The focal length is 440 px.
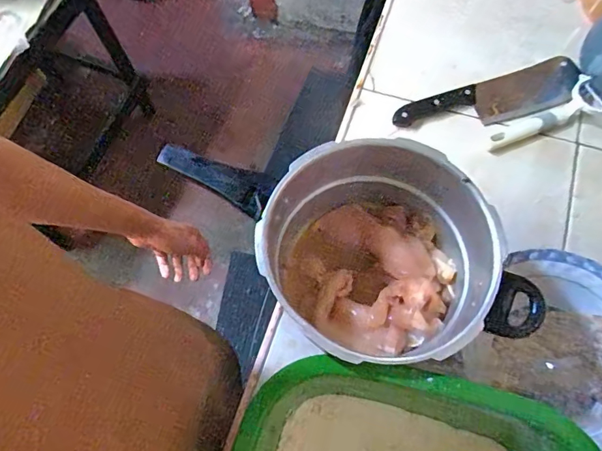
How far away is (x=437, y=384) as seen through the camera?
0.365m

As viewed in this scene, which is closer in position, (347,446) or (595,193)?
(347,446)

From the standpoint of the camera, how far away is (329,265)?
0.518 m

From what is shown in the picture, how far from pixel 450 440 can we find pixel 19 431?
46.7 centimetres

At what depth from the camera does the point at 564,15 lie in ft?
2.051

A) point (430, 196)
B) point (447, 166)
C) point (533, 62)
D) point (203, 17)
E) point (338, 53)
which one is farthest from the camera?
point (203, 17)

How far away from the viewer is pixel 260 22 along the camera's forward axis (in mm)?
1754

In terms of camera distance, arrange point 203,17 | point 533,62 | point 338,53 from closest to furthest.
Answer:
point 533,62
point 338,53
point 203,17

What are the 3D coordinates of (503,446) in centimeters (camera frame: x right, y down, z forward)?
(20.1, 22.0, 43.6)

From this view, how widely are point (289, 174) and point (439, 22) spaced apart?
16.55 inches

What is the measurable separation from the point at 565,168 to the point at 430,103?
18.8 cm

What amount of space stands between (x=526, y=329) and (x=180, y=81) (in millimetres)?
1950

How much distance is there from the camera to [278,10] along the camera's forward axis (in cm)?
168.0

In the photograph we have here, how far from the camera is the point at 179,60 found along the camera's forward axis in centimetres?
200.0

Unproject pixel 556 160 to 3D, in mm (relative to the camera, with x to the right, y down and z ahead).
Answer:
(328, -83, 563)

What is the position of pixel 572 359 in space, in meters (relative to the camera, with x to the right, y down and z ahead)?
(0.289, 0.143, 0.467)

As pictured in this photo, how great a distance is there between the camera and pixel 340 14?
1.611 m

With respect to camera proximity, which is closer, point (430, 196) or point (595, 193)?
point (430, 196)

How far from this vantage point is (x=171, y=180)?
167.0 cm

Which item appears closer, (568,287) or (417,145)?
(417,145)

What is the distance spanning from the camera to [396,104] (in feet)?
1.998

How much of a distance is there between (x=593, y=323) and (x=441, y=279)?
0.175m

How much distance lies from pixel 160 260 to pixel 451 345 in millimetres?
505
